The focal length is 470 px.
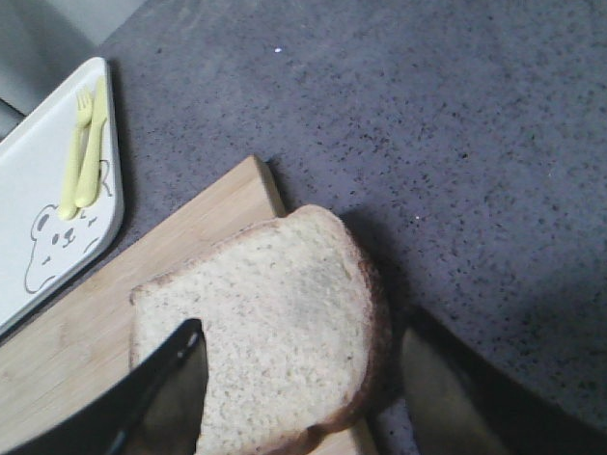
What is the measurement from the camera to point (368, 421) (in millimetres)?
205

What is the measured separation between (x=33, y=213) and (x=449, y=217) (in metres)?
0.403

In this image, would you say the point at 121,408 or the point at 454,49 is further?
the point at 454,49

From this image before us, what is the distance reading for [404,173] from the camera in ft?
0.804

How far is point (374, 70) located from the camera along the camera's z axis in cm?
28.8

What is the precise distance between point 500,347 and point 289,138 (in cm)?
17.8

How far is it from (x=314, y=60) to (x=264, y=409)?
229 mm

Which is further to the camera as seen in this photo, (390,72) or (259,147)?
(259,147)

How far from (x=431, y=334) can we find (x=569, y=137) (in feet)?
0.500

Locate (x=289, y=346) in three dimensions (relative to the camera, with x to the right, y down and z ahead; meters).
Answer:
(-0.006, 0.050, 0.201)

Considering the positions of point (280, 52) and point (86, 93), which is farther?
point (86, 93)

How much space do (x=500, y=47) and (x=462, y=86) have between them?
26 mm

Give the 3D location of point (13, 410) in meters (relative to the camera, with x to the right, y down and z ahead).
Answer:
(-0.193, 0.122, 0.319)

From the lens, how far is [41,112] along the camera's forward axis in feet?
1.760

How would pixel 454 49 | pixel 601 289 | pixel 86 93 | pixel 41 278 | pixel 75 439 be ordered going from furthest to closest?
1. pixel 86 93
2. pixel 41 278
3. pixel 454 49
4. pixel 601 289
5. pixel 75 439

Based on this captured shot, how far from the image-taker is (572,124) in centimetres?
20.8

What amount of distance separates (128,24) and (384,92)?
385 millimetres

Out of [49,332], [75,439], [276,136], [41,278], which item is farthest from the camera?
[41,278]

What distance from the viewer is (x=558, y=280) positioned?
187 millimetres

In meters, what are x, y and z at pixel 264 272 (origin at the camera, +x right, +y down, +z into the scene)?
(-0.018, 0.021, 0.225)

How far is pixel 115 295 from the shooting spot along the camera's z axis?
309 millimetres

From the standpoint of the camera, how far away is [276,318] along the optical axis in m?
0.211

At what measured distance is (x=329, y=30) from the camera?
328 mm
